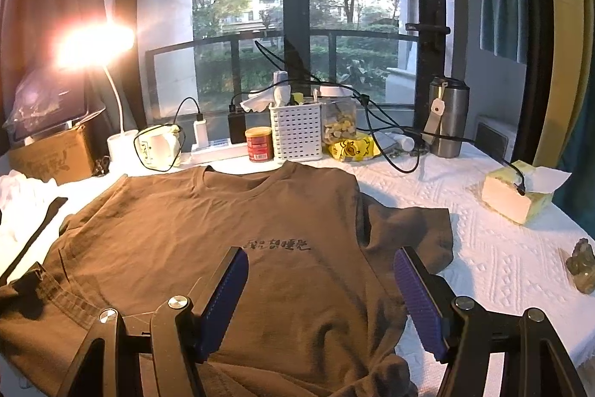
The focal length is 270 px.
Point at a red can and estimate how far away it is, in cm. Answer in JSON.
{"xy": [259, 138], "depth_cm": 51.3}
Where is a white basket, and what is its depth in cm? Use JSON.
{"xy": [297, 126], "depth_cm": 49.3}
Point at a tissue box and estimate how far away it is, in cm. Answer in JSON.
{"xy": [501, 194], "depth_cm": 31.7}
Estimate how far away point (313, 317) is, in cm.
20.5
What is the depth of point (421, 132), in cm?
51.8
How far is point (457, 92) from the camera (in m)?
0.446
